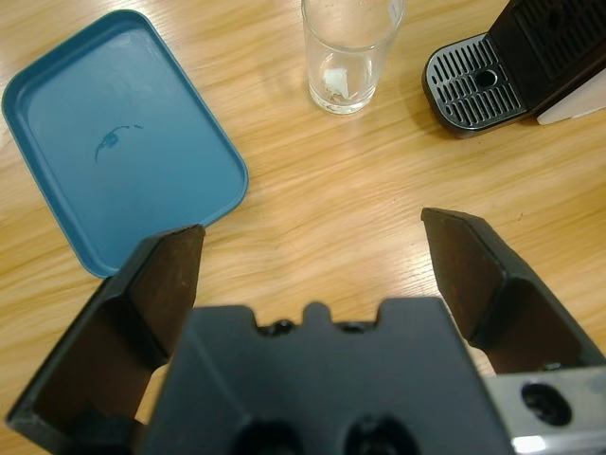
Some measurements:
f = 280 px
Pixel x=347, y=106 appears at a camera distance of 0.259 meters.
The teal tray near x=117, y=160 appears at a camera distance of 0.266 meters.
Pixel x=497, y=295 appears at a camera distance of 0.074 meters.
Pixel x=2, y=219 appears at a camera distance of 0.262 meters.
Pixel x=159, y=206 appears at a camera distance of 0.262 meters.
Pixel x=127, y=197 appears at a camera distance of 0.263 meters.
